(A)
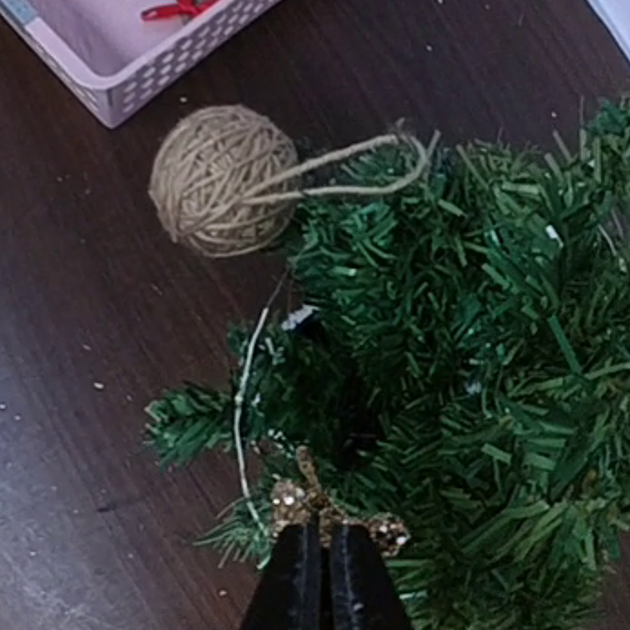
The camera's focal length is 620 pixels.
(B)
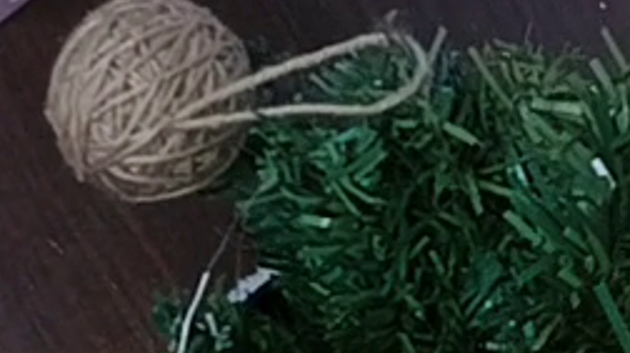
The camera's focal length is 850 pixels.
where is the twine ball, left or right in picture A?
Left
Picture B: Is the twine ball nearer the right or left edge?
Left
